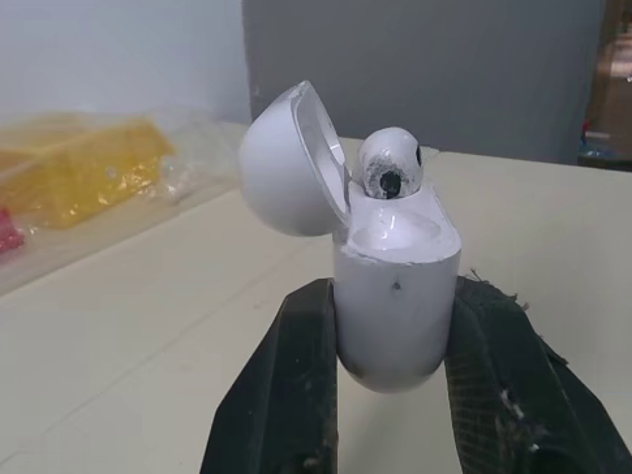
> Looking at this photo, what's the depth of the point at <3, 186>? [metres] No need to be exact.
Close to 0.47m.
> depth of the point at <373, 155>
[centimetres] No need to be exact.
Maybe 8cm.
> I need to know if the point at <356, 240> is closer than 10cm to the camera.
yes
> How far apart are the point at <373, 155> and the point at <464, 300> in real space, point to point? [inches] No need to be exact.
It's about 1in.
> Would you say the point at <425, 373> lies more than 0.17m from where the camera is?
no
